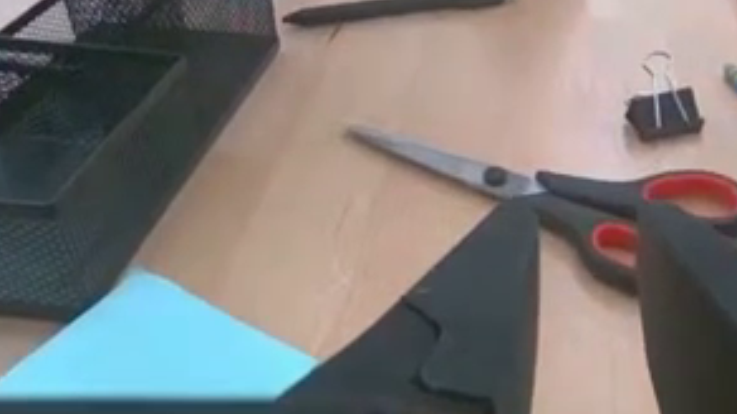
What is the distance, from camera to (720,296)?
0.242ft

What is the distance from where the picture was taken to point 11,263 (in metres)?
0.30

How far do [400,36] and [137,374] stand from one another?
0.845 ft

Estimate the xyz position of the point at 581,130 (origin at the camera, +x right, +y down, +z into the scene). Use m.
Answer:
(0.102, -0.037, 0.377)

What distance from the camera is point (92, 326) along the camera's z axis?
0.29 metres

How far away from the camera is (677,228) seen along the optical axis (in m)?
0.09

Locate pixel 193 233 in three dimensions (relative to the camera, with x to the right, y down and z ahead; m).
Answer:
(-0.066, 0.009, 0.335)

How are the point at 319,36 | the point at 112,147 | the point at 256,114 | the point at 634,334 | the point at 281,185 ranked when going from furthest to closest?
the point at 319,36 → the point at 256,114 → the point at 281,185 → the point at 112,147 → the point at 634,334

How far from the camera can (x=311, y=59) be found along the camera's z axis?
0.45 m

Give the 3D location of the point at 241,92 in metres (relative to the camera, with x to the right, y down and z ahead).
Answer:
(-0.061, -0.058, 0.411)

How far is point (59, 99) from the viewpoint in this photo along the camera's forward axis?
1.216ft

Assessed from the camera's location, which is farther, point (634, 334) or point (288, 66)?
point (288, 66)

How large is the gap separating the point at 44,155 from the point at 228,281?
12.3cm

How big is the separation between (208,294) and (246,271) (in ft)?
0.05

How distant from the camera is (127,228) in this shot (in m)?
0.32

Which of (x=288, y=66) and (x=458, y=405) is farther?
(x=288, y=66)

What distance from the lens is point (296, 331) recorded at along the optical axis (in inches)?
11.38

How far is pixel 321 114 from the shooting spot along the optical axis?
0.40 metres

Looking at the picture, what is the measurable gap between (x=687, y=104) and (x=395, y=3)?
19.2 centimetres

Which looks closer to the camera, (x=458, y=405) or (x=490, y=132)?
(x=458, y=405)

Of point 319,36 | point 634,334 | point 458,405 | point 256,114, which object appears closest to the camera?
point 458,405

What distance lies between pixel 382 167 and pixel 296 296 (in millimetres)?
82

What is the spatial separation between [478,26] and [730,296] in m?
0.41
